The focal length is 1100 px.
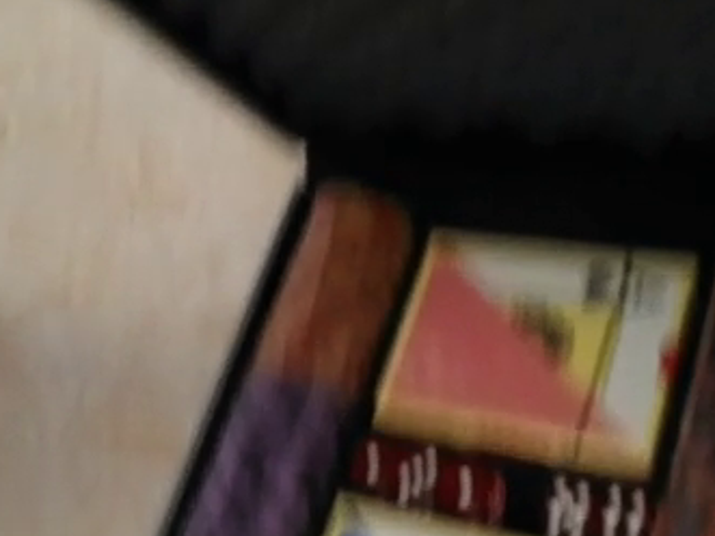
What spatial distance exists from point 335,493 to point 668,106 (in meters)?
0.153

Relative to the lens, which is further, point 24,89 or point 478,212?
point 24,89

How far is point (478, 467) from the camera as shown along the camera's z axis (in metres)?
0.324

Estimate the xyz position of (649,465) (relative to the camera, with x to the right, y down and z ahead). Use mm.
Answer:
(83, 56, 304)

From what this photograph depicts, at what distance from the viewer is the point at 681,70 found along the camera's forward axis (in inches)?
11.25

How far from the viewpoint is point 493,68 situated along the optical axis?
12.44 inches

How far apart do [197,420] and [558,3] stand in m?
0.210

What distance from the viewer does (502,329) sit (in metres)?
0.343

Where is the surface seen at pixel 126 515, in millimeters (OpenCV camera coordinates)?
(-85, 90, 392)

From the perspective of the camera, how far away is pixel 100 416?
0.421 meters

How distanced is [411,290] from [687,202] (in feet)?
0.310

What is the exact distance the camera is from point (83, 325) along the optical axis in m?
0.448

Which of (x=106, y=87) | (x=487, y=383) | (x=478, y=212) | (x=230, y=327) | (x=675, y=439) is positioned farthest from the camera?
(x=106, y=87)

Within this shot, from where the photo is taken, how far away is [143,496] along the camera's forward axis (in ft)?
1.294

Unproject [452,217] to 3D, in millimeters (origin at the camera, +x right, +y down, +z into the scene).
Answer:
(32, -17, 367)

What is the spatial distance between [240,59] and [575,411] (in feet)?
0.480

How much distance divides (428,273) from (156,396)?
12.2 cm

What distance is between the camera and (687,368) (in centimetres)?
31.3

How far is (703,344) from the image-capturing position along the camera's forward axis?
307 mm

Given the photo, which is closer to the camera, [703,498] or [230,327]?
[703,498]

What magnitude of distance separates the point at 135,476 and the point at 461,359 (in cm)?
13.7

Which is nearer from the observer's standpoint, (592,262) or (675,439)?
(675,439)

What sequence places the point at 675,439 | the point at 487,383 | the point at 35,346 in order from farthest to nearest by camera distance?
the point at 35,346, the point at 487,383, the point at 675,439
